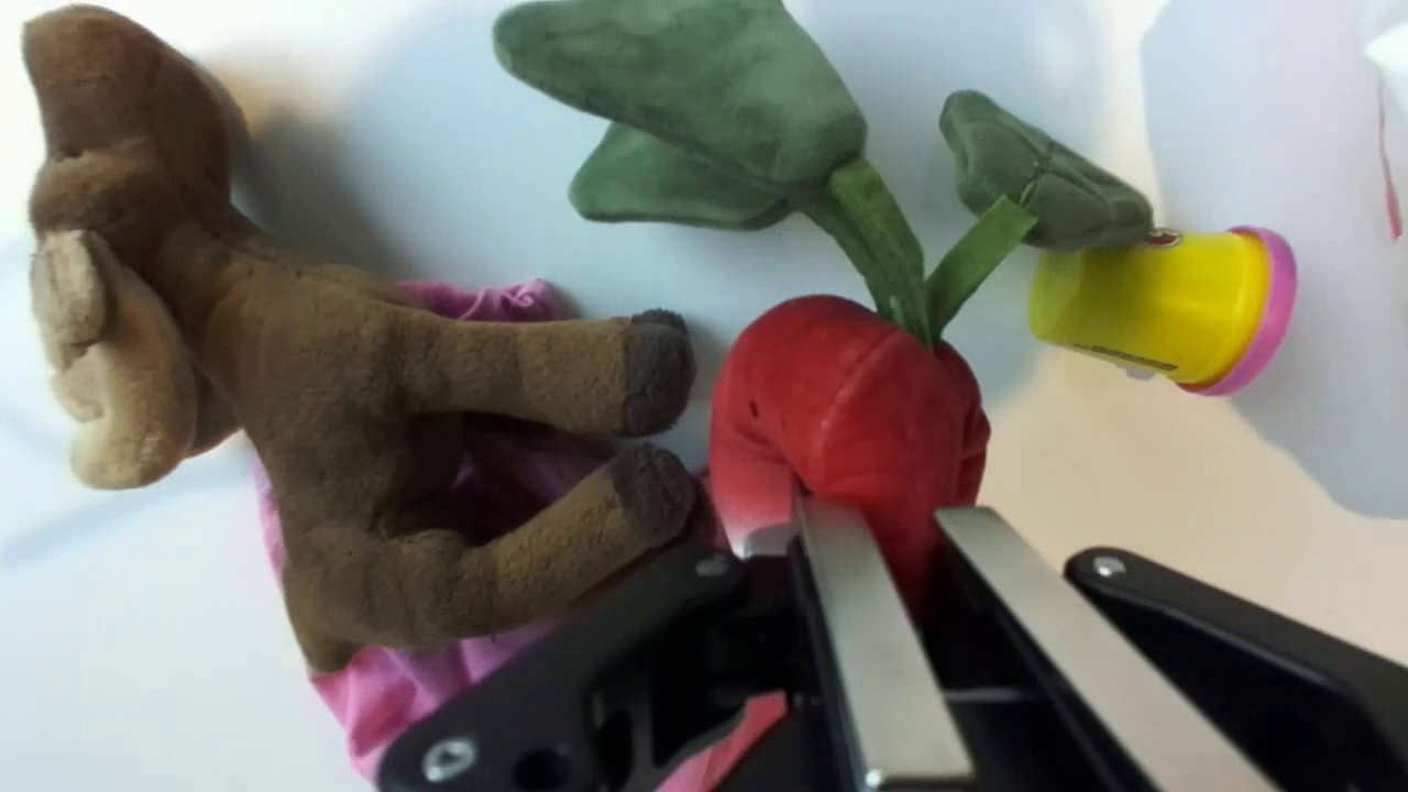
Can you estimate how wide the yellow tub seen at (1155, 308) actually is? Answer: Maybe 4.1 cm.
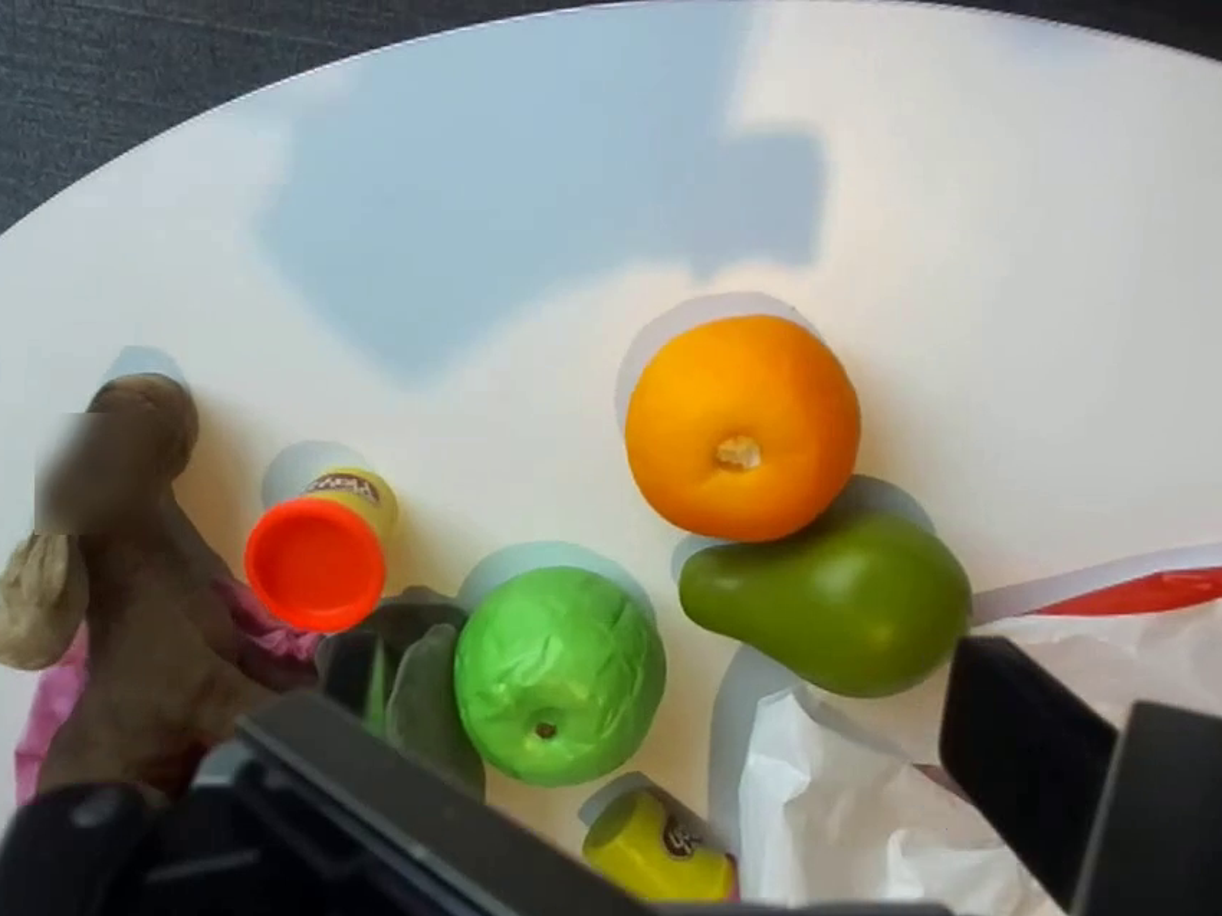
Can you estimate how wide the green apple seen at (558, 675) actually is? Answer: Maybe 7.8 cm.
